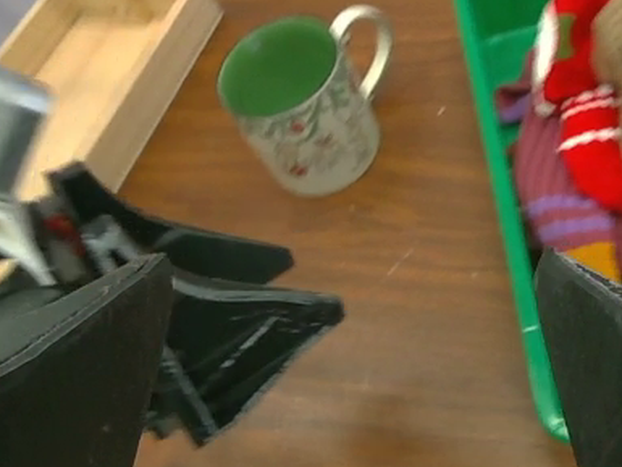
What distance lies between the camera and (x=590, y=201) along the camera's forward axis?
0.37 m

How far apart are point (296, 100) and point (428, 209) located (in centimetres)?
13.4

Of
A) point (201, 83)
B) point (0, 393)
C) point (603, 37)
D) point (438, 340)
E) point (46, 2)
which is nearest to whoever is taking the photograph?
point (0, 393)

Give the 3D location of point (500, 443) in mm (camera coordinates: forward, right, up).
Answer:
(398, 118, -131)

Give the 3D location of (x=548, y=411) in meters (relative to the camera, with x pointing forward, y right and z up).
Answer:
(0.337, 0.127, -0.095)

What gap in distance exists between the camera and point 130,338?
12.8cm

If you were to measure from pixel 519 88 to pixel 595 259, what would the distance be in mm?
182

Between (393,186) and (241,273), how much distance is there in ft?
0.71

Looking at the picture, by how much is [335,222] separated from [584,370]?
407 mm

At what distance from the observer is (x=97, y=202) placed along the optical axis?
294 millimetres

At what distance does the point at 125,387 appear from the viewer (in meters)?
0.13

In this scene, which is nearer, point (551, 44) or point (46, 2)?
point (551, 44)

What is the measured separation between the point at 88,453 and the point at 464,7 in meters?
0.47

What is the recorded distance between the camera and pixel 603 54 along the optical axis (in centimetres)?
38.4

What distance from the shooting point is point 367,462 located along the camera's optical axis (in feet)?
1.39

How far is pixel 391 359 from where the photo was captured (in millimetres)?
450

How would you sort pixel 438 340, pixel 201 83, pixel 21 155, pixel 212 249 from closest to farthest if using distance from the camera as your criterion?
pixel 21 155
pixel 212 249
pixel 438 340
pixel 201 83

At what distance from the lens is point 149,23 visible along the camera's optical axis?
2.433ft

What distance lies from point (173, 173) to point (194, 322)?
382 mm

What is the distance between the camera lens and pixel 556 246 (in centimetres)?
37.5

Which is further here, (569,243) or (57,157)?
(57,157)

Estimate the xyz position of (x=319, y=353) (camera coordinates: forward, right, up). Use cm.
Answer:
(47.3, 0.7, -8.7)

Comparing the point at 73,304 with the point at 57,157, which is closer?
the point at 73,304
